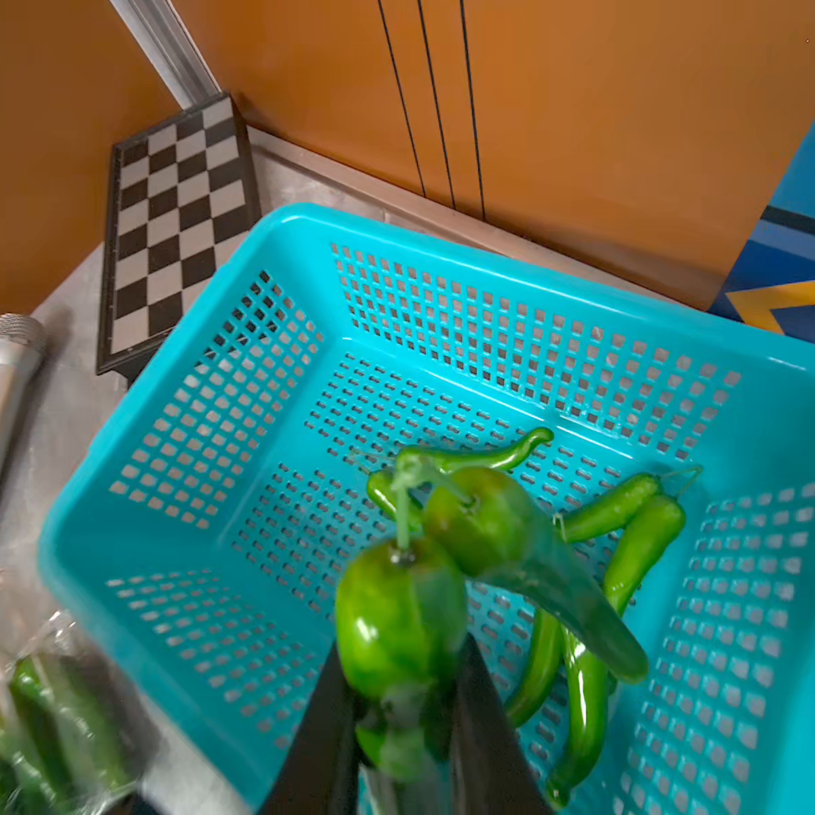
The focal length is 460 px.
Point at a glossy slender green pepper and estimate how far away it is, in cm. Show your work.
Position in the image: (402, 595)
Endpoints: (398, 547), (408, 781)
Size in the image = sqrt((408 - 398)^2 + (781 - 547)^2) = 234 px
True size ≈ 3.7 cm
Distance from the camera = focal length * true size / size in the image = 460 * 3.7 / 234 = 7.3 cm
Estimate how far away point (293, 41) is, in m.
0.419
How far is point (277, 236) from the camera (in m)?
0.319
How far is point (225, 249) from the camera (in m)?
0.420
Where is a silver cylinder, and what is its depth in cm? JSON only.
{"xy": [17, 337], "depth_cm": 44.3}
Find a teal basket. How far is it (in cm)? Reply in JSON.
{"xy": [366, 337], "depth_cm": 37.3}
